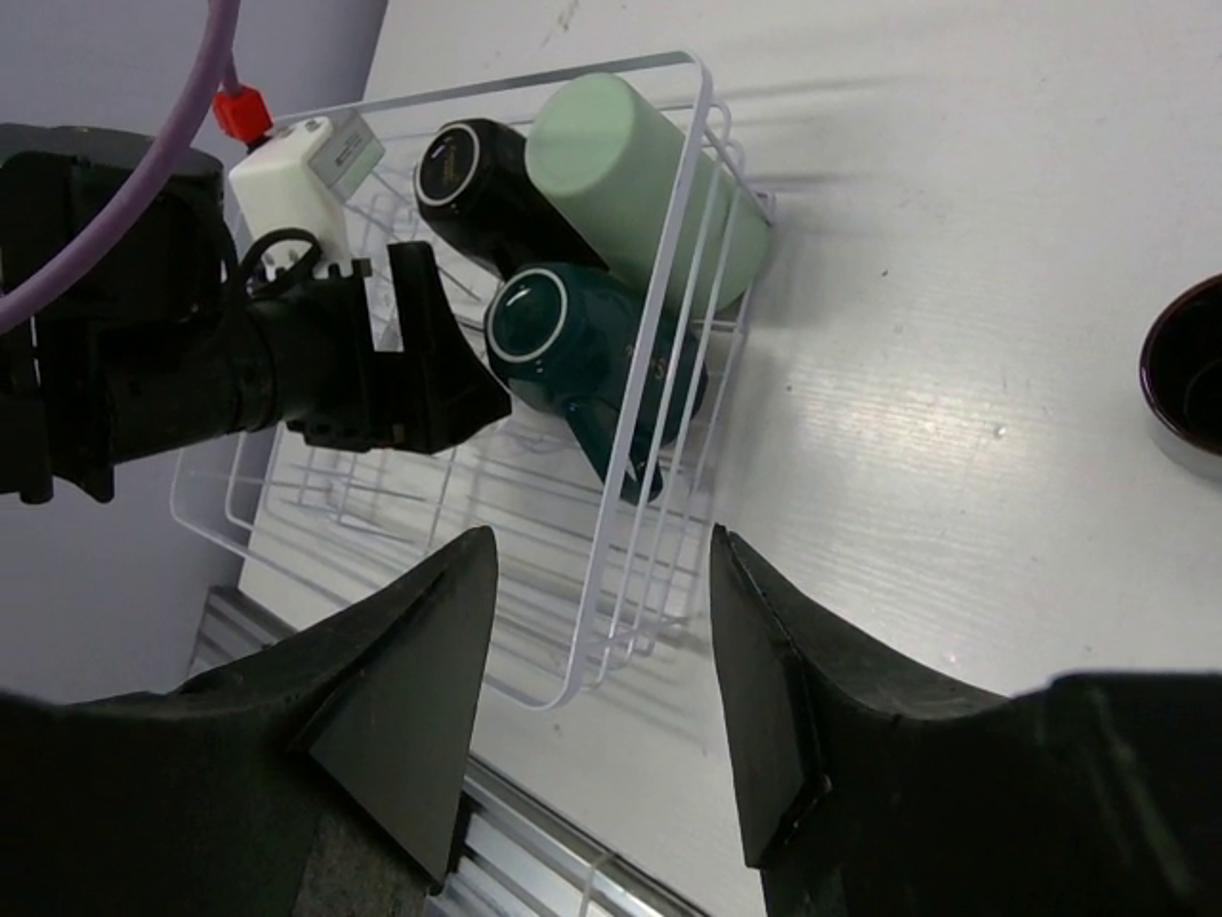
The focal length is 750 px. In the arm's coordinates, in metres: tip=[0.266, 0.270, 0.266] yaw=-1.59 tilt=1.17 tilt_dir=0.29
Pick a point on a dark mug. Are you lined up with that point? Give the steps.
Dark mug: at (1188, 373)
Where the gripper would land if it went straight down: (942, 579)
Error right in the picture ≈ 0.104 m
Error up in the picture ≈ 0.077 m
Picture right, in the arm's axes = (cos(yaw), sin(yaw)) = (cos(-1.59), sin(-1.59)) = (-0.019, -1.000)
Picture up, in the arm's axes = (-sin(yaw), cos(yaw)) = (1.000, -0.019)
Move = error right * picture right + error up * picture up = 0.104 * (-0.019, -1.000) + 0.077 * (1.000, -0.019) = (0.075, -0.105) m
Target = tip + move = (0.266, 0.270) + (0.075, -0.105) = (0.341, 0.165) m
Distance to move = sqrt(0.075^2 + (-0.105)^2) = 0.129 m
Lined up (within 0.02 m)? 0.129 >= 0.02, so no
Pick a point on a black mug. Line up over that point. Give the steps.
Black mug: at (478, 188)
Where the gripper would land if it went straight down: (942, 579)
Error right in the picture ≈ -0.184 m
Error up in the picture ≈ 0.203 m
Picture right, in the arm's axes = (cos(yaw), sin(yaw)) = (cos(-1.59), sin(-1.59)) = (-0.019, -1.000)
Picture up, in the arm's axes = (-sin(yaw), cos(yaw)) = (1.000, -0.019)
Move = error right * picture right + error up * picture up = -0.184 * (-0.019, -1.000) + 0.203 * (1.000, -0.019) = (0.206, 0.180) m
Target = tip + move = (0.266, 0.270) + (0.206, 0.180) = (0.472, 0.450) m
Distance to move = sqrt(0.206^2 + 0.180^2) = 0.274 m
Lined up already (within 0.02 m)? 0.274 >= 0.02, so no
